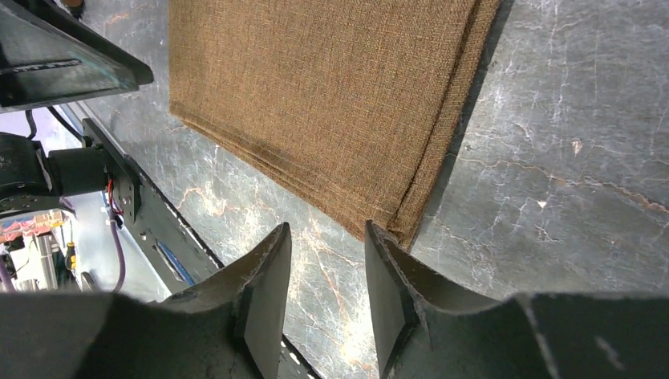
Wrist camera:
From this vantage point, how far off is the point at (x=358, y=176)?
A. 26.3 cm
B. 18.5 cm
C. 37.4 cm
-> B.
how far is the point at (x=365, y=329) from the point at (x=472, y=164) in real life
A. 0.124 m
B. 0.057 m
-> A.
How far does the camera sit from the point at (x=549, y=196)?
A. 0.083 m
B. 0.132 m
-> B.
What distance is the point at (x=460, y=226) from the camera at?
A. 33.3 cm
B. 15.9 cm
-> B.
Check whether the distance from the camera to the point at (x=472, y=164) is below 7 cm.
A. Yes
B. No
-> B.
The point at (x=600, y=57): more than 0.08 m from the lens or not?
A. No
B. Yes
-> B.
